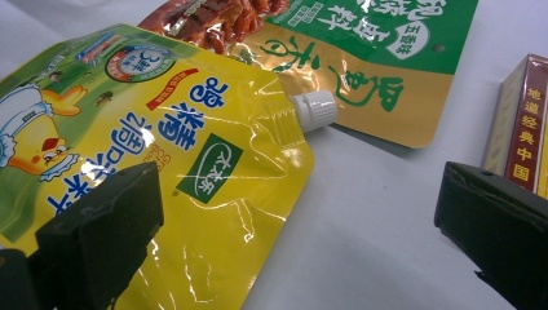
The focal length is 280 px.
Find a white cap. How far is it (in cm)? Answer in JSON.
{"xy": [314, 103], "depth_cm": 14.9}
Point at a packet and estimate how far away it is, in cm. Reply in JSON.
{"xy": [124, 100], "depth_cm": 15.0}
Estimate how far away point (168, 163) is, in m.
0.139
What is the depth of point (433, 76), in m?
0.170
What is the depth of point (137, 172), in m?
0.078
